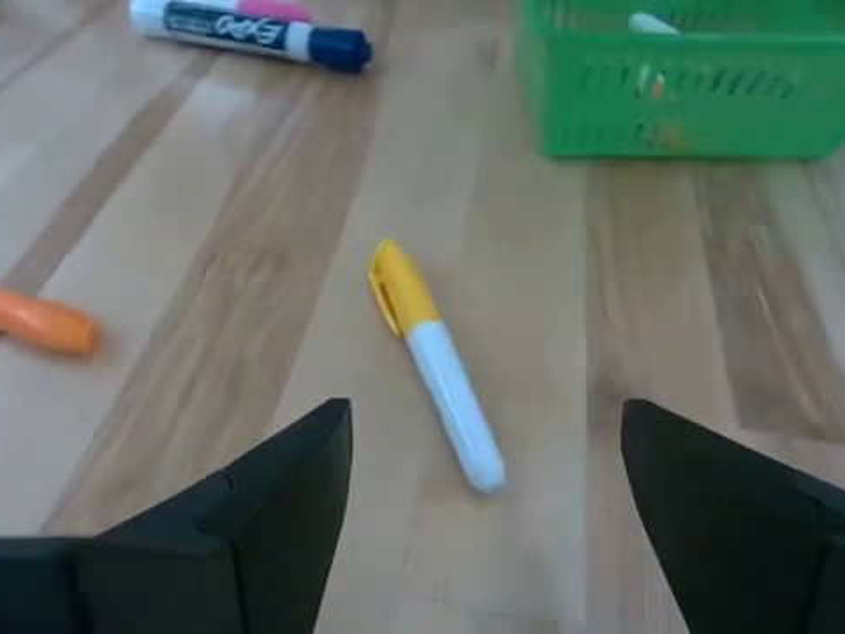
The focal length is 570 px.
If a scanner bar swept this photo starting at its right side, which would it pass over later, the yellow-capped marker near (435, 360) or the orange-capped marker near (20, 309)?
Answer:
The orange-capped marker.
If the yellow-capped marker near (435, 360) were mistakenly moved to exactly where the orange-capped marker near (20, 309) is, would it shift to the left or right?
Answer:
Left.
